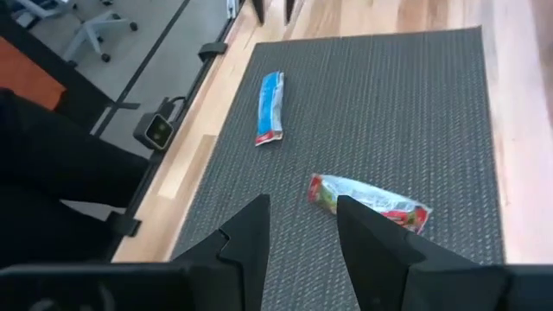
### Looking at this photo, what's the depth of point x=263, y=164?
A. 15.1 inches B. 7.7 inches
A.

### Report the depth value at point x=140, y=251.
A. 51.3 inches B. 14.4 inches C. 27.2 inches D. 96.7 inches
B.

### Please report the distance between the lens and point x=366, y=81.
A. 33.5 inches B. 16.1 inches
B.

